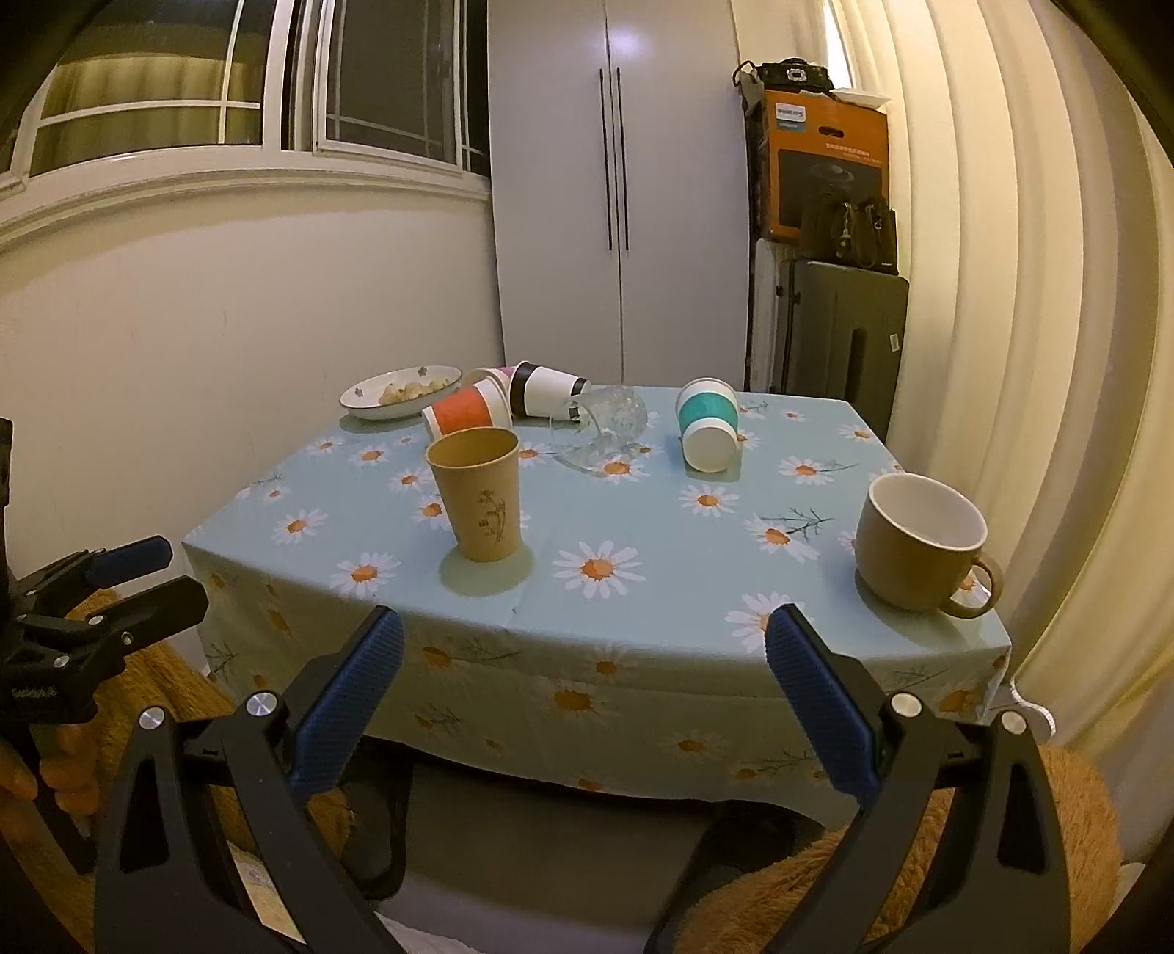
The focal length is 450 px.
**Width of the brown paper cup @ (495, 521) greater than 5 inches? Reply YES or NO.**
NO

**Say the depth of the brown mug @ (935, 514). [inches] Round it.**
11 inches

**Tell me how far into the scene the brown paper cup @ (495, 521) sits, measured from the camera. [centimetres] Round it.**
33 centimetres

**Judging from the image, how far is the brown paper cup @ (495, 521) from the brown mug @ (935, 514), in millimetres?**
347 millimetres

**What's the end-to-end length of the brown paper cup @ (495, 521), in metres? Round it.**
0.11 metres

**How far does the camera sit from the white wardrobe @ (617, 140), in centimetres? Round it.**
135 centimetres

